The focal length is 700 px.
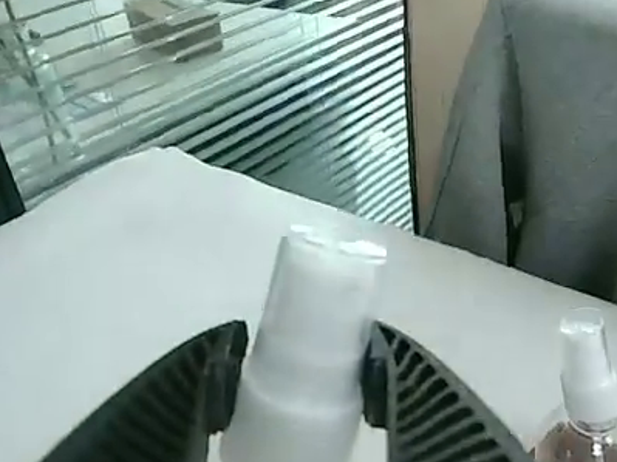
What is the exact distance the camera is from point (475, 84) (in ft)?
1.920

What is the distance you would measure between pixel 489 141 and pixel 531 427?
0.263m

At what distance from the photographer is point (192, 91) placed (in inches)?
35.08

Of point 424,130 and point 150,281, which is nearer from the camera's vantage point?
point 150,281

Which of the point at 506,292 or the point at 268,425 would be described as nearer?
the point at 268,425

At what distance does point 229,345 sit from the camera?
0.128m

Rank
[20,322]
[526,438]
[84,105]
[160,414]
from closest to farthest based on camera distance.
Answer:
1. [160,414]
2. [526,438]
3. [20,322]
4. [84,105]

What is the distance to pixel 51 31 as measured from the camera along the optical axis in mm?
739

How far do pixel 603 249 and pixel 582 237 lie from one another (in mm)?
21

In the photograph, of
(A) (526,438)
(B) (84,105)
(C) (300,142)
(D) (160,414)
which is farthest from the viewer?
(C) (300,142)

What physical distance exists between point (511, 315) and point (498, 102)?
18.0 cm

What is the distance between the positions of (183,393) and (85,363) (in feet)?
1.451

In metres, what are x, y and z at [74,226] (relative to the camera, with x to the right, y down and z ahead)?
(-0.230, -0.005, 0.696)

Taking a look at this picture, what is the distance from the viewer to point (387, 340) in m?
0.132

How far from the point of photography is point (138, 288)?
0.597m

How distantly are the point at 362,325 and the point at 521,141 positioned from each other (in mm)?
494

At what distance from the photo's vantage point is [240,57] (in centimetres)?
92.7

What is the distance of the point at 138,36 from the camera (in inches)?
32.00

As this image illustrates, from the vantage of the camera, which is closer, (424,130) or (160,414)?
(160,414)

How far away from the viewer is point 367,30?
1080 millimetres

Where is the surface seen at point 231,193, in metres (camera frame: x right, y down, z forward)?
(-0.080, -0.038, 0.725)

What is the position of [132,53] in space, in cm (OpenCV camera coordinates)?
(-20.3, -20.5, 81.4)

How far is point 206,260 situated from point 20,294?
0.520 ft
